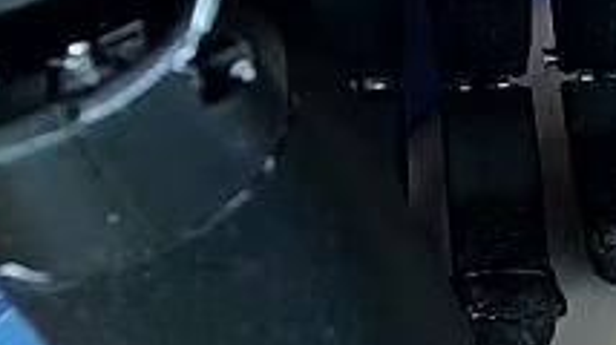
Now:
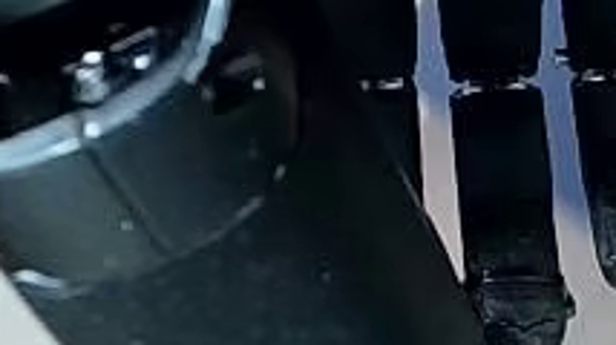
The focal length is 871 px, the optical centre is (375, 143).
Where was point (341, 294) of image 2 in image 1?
on the gripper
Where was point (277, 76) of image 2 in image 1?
on the gripper
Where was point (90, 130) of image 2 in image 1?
moved
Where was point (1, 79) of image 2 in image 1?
on the gripper
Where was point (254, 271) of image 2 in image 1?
on the gripper
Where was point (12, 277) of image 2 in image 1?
on the gripper
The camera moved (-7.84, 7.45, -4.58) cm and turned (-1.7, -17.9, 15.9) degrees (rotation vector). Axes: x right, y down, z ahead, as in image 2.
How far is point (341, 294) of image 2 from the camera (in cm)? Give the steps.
Same point in image 1: it moves with the camera, so can't triangulate
Depth by eye: about 6.6 cm
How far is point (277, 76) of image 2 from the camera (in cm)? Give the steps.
Same point in image 1: it moves with the camera, so can't triangulate
Depth by eye: about 5.8 cm
